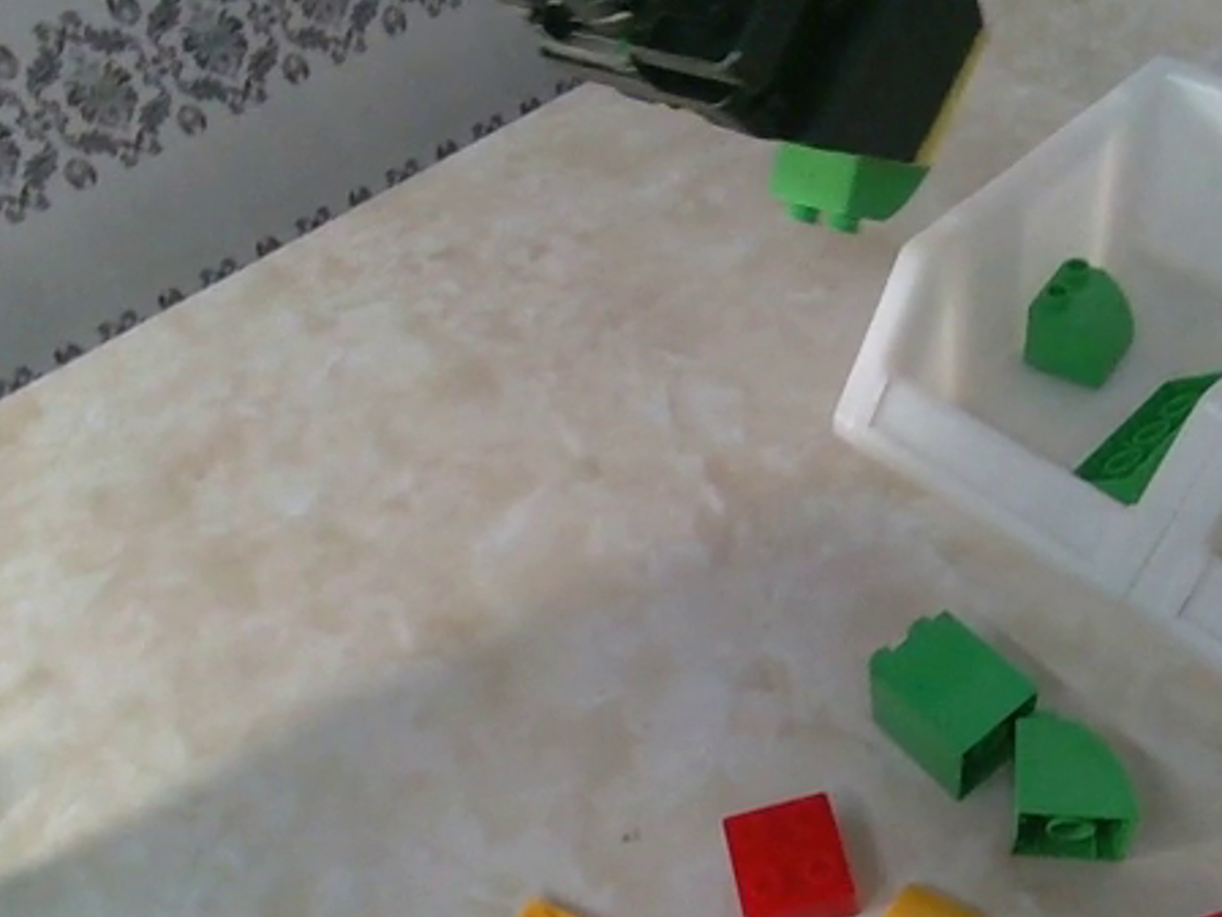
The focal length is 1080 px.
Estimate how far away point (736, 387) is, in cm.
43.6
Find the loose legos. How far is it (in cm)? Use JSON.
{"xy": [790, 861], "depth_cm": 29.8}
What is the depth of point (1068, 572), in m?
0.329
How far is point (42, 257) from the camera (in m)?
0.532
